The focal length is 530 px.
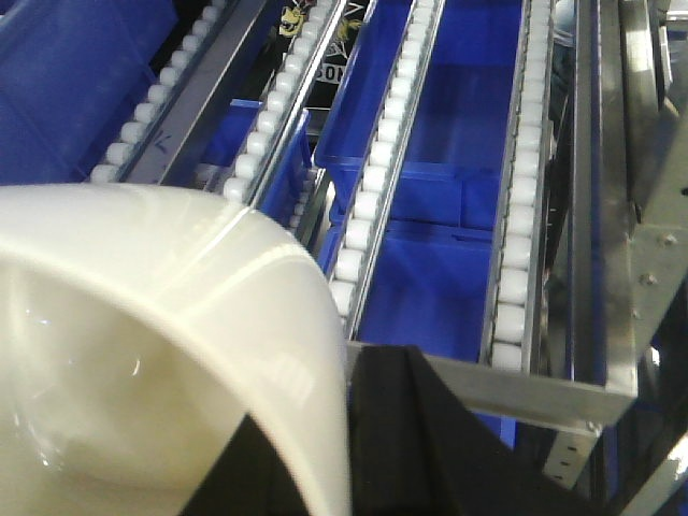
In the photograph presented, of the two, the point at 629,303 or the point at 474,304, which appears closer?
the point at 629,303

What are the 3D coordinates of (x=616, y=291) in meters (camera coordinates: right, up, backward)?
(0.211, -0.041, -0.420)

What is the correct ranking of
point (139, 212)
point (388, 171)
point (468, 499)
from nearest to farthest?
point (468, 499) < point (139, 212) < point (388, 171)

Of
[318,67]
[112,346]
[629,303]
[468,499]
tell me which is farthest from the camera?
[318,67]

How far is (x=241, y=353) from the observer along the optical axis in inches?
3.01

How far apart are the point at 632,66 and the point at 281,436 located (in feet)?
2.063

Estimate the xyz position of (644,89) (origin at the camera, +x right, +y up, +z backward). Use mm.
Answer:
(305, 155, -551)

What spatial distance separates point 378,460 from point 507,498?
0.067 ft

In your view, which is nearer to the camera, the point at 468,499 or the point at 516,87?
the point at 468,499

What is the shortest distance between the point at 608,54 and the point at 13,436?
25.13 inches

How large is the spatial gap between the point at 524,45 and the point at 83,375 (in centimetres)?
63.2

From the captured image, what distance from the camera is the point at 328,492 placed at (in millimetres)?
71

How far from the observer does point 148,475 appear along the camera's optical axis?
0.143 meters

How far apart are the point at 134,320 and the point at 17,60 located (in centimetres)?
47.9

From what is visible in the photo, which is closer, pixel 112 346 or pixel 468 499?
pixel 468 499

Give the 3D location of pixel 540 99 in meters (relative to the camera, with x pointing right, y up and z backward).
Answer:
(0.205, 0.149, -0.567)

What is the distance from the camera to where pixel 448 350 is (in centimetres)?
94.3

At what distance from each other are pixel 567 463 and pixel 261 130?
57.0 cm

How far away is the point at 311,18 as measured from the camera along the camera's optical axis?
2.364ft

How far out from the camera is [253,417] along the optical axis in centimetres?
7.8

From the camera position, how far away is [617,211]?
0.460 meters

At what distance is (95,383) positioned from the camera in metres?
0.145

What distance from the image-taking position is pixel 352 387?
0.099 meters
